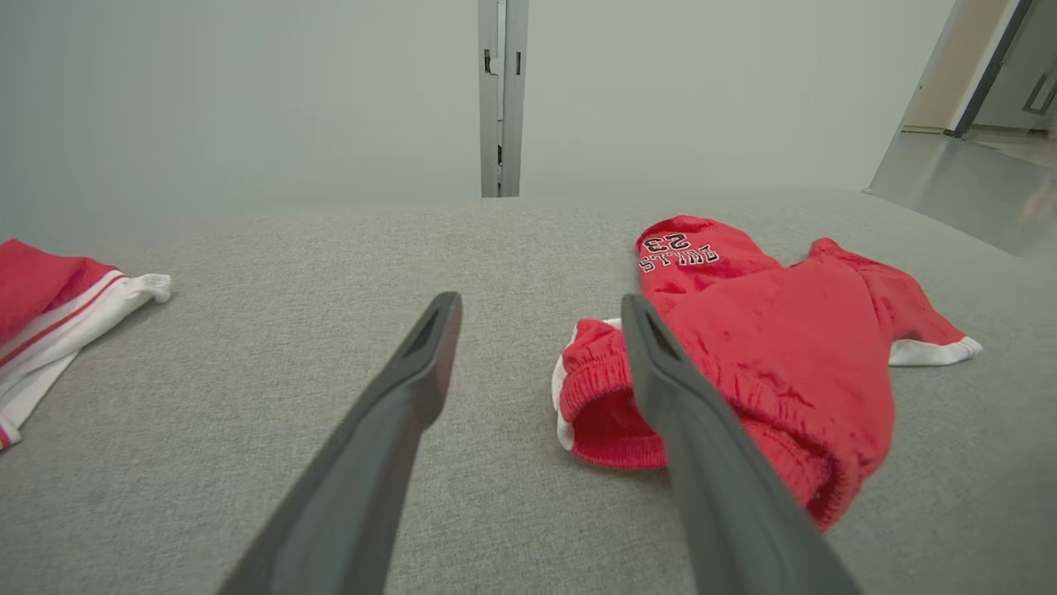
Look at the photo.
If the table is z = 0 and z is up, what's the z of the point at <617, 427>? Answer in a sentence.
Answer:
Measured up from the table, the point at <617, 427> is at 20 mm.
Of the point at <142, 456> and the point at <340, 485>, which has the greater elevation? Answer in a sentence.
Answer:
The one that's higher is the point at <340, 485>.
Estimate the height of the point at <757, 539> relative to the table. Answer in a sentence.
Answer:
Measured up from the table, the point at <757, 539> is at 133 mm.
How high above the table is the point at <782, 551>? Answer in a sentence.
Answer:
The point at <782, 551> is 134 mm above the table.
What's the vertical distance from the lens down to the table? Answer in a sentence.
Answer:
The lens's height over the table is 188 mm.
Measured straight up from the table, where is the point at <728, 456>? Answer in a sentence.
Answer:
Measured up from the table, the point at <728, 456> is at 132 mm.
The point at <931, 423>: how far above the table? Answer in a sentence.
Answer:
Measured up from the table, the point at <931, 423> is at 0 mm.
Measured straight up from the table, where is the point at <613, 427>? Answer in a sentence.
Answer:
The point at <613, 427> is 20 mm above the table.
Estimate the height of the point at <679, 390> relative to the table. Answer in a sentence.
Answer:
The point at <679, 390> is 130 mm above the table.
